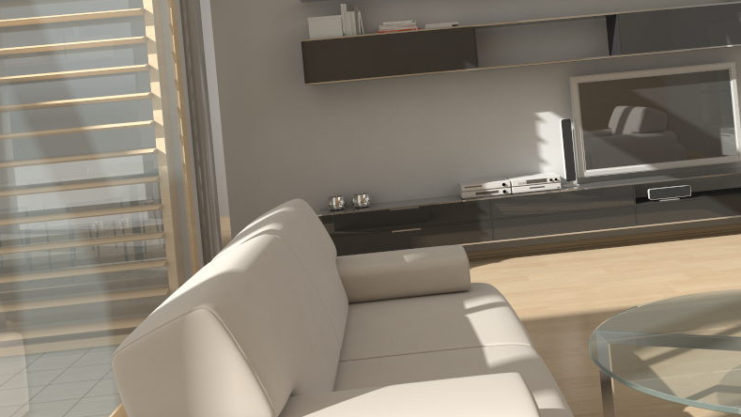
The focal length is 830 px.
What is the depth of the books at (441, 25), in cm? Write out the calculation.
Opposite edges: (424, 26), (458, 24)
Physical size ≈ 24.0 cm
Size in the image = √((458 - 424)² + (26 - 24)²) = 34 px
Distance = focal length · physical size / size in the image = 830 · 24.0 / 34 = 585.9 cm
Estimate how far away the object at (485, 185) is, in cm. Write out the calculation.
Opposite edges: (460, 188), (510, 182)
Physical size ≈ 35.7 cm
Size in the image = √((510 - 460)² + (188 - 182)²) = 50 px
Distance = focal length · physical size / size in the image = 830 · 35.7 / 50 = 592.6 cm
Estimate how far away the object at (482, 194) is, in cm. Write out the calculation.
Opposite edges: (460, 195), (510, 191)
Physical size ≈ 36.0 cm
Size in the image = √((510 - 460)² + (195 - 191)²) = 50 px
Distance = focal length · physical size / size in the image = 830 · 36.0 / 50 = 597.6 cm
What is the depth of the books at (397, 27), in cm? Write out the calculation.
Opposite edges: (378, 28), (416, 26)
Physical size ≈ 26.8 cm
Size in the image = √((416 - 378)² + (28 - 26)²) = 38 px
Distance = focal length · physical size / size in the image = 830 · 26.8 / 38 = 585.4 cm
